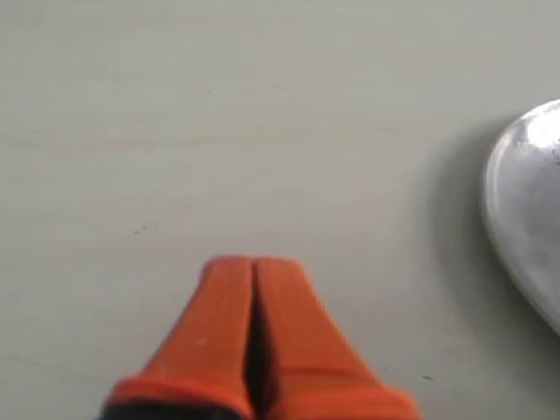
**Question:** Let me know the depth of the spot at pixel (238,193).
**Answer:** roughly 0.396 m

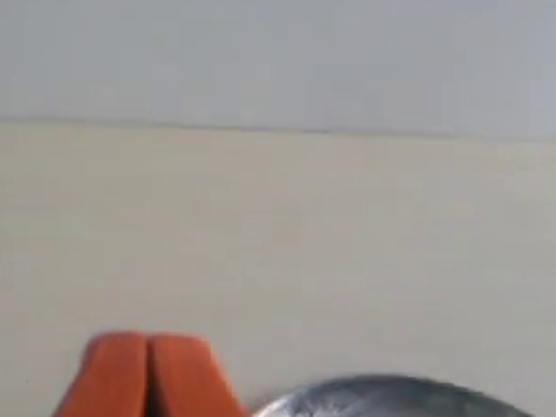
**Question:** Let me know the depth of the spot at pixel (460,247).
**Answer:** roughly 0.680 m

